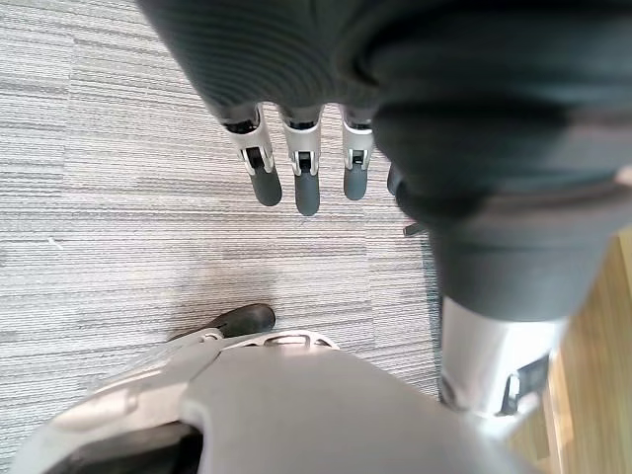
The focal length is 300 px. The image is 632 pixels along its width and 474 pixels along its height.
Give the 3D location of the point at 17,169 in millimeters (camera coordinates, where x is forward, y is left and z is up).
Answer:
(458, 479, 119)

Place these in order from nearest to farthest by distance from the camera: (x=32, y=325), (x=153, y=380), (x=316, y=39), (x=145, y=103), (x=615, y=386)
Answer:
(x=316, y=39) < (x=153, y=380) < (x=615, y=386) < (x=32, y=325) < (x=145, y=103)

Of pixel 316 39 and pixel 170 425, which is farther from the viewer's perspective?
pixel 170 425

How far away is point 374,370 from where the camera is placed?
11.0 centimetres

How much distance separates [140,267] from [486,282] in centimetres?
55.1

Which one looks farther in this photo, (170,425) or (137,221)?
(137,221)

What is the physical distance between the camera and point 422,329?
654 millimetres

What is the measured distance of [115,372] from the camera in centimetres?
46.4

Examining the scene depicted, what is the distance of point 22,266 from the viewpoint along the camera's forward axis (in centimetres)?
44.4

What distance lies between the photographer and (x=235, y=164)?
572 mm

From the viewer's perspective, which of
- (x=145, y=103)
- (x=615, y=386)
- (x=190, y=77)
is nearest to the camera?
(x=190, y=77)

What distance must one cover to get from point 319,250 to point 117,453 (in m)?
0.522

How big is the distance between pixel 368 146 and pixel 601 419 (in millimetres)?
490

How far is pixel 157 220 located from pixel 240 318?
0.221 metres

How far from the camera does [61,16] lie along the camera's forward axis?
1.664ft

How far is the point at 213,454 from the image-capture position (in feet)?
0.232

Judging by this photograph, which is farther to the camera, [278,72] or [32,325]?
[32,325]

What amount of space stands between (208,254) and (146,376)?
430 mm

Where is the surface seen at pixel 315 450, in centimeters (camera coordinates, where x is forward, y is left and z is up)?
(7.0, 0.2, -4.8)

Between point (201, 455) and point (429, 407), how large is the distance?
0.064 meters

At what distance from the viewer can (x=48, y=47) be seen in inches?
19.46

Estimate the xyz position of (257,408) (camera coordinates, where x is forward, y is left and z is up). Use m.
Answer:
(0.089, 0.020, -0.049)

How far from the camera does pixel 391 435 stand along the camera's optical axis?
0.074 meters
